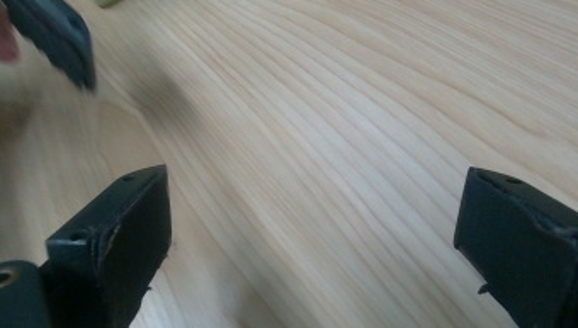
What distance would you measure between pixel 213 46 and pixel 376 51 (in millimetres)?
86

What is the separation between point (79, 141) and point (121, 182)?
111mm

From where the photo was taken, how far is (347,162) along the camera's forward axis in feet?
0.474

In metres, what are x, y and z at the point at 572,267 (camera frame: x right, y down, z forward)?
(0.047, 0.017, 0.062)

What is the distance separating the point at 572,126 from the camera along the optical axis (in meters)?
0.138

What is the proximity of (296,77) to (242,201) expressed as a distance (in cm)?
6.9

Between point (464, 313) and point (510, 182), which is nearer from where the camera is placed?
point (510, 182)

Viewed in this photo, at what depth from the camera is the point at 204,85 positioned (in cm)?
18.3

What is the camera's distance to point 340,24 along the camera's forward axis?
0.636ft

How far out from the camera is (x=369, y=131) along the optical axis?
0.151 metres

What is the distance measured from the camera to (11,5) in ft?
0.412

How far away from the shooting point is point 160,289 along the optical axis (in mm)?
125

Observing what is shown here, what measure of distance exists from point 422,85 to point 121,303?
0.142 meters

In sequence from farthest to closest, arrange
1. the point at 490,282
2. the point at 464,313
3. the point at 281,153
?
the point at 281,153 > the point at 464,313 > the point at 490,282

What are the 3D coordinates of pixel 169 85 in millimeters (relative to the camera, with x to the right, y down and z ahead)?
(-61, -40, 187)

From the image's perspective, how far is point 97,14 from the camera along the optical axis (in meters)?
0.236

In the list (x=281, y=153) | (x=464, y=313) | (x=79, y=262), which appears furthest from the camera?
(x=281, y=153)

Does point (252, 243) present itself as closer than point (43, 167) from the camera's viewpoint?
Yes

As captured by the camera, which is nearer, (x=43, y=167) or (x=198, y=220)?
(x=198, y=220)

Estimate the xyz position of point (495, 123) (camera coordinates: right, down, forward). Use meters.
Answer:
(0.079, -0.016, 0.144)

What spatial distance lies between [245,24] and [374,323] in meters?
0.166

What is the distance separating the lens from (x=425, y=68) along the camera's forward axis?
0.547 ft

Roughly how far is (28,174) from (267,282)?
125mm
